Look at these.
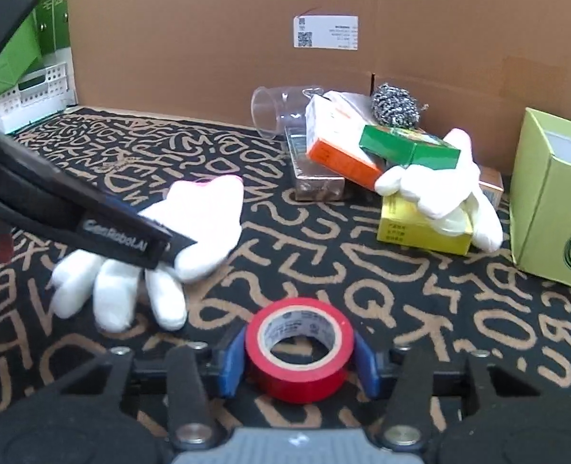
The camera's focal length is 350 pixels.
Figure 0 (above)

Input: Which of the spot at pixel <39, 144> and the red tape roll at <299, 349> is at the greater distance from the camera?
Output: spot at pixel <39, 144>
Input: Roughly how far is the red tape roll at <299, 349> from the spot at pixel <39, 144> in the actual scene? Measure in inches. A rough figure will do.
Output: 20
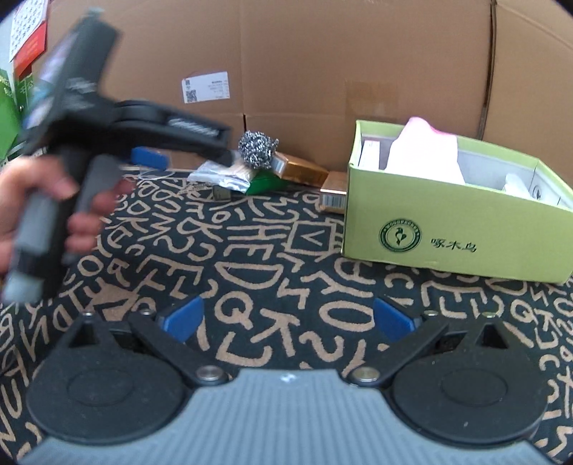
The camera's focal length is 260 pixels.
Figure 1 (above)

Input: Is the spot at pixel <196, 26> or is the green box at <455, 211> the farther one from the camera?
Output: spot at pixel <196, 26>
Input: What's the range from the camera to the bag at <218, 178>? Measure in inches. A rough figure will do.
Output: 12
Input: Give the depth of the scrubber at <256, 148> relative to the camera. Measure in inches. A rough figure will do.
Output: 12
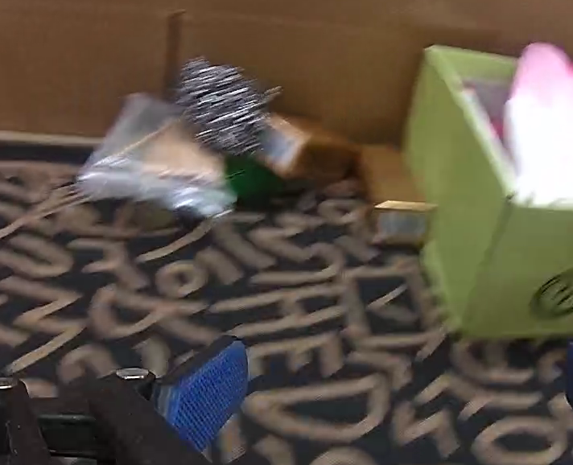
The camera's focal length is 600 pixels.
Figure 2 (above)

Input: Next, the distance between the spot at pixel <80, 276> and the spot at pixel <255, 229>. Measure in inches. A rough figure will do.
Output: 4
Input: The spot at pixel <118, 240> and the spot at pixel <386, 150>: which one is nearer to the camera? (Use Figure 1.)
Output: spot at pixel <118, 240>
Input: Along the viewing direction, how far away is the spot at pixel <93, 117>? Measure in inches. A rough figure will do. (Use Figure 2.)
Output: 15
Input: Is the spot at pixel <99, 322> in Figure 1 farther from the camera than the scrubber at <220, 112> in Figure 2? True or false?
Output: false
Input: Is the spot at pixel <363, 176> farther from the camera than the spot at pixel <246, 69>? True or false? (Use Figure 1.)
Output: false
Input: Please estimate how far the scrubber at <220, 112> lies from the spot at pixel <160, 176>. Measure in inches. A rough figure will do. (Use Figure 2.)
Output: 2
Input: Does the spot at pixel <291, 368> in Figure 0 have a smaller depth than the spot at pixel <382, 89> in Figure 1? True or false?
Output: true
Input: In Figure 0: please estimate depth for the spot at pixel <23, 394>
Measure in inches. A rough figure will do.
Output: 5
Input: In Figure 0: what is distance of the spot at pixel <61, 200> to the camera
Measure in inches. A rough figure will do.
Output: 4
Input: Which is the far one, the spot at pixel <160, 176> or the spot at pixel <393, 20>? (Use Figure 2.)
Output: spot at pixel <393, 20>
